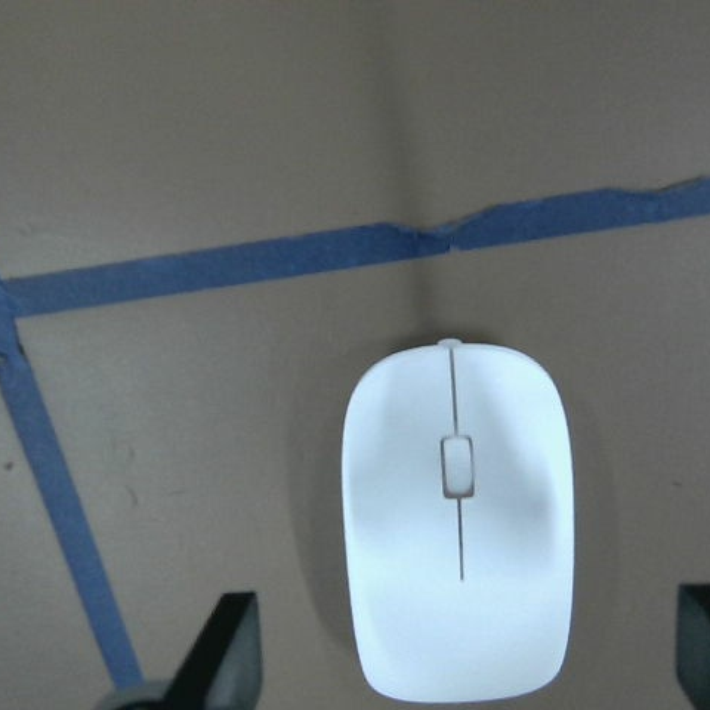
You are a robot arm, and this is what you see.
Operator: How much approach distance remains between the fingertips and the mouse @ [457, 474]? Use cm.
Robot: 1.7 cm.
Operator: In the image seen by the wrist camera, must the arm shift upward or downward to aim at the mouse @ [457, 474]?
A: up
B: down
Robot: A: up
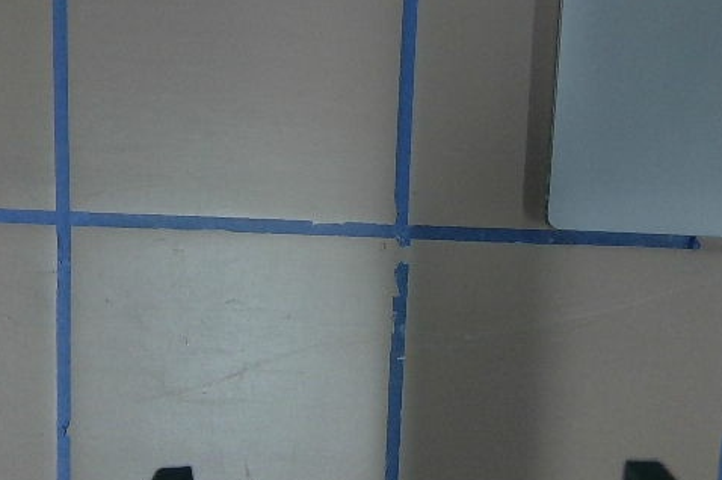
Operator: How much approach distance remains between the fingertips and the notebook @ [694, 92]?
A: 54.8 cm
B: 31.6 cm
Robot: B: 31.6 cm
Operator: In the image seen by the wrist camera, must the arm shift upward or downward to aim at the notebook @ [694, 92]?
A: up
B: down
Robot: A: up
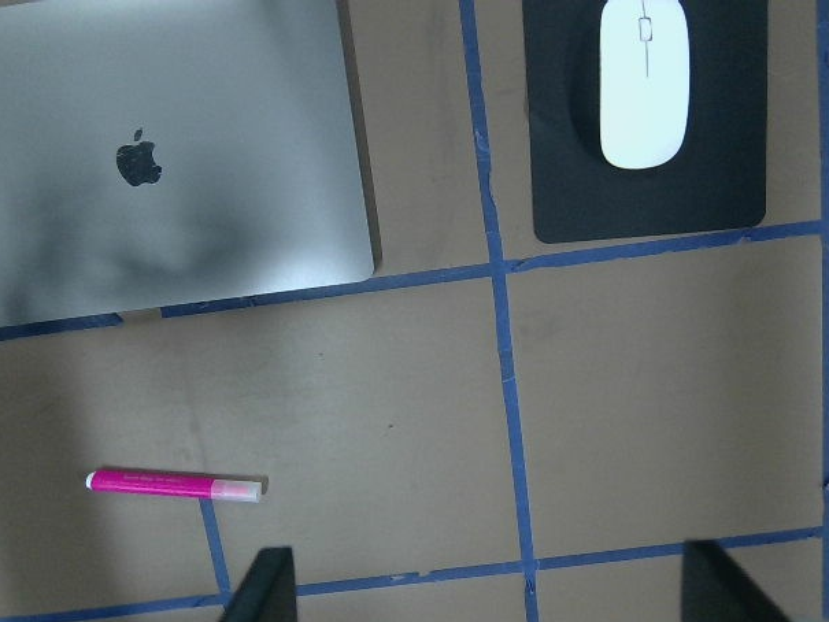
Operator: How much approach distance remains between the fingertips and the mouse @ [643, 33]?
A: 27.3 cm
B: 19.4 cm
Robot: A: 27.3 cm
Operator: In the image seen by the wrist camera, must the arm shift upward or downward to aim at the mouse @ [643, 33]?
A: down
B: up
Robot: B: up
